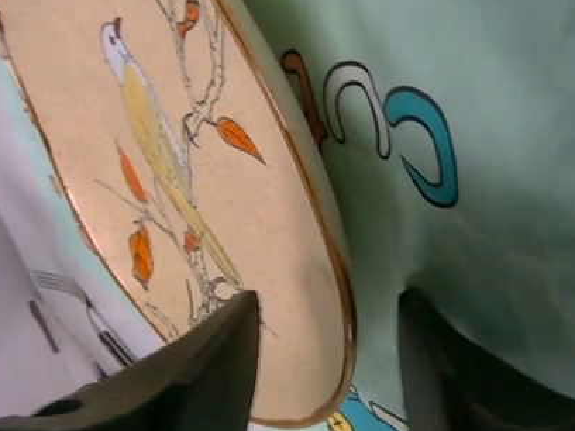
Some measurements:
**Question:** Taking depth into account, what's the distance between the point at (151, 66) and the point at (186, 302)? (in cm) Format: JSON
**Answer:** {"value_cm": 11.3}

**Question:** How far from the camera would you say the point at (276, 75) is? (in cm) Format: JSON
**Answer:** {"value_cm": 11.5}

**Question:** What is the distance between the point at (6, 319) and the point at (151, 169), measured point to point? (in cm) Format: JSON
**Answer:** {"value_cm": 63.6}

